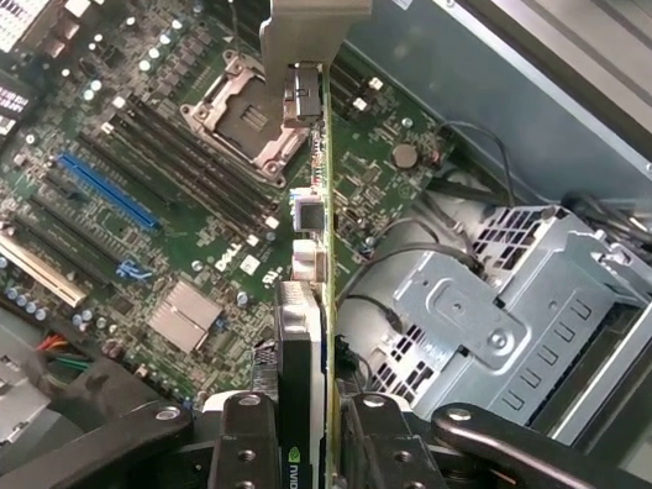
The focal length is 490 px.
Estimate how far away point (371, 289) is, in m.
0.401
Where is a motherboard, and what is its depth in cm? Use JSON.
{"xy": [130, 217], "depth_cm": 38.5}
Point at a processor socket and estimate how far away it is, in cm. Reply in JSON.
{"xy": [235, 116], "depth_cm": 38.6}
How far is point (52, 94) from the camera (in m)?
0.382
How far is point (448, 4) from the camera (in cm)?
24.4
